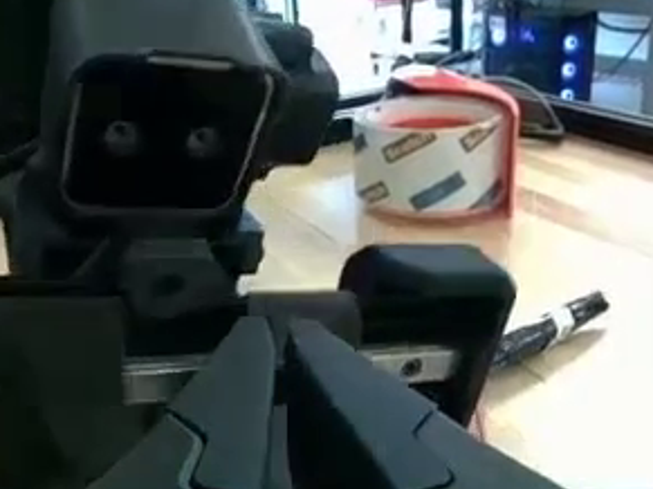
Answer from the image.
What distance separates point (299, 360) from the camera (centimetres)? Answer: 9.0 centimetres
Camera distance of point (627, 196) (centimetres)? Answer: 45.9 centimetres
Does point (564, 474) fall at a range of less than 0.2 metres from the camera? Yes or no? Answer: no
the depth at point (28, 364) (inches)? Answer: 5.5 inches
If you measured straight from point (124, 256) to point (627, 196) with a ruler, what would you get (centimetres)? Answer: 37.3 centimetres
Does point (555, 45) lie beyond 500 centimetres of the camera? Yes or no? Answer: no
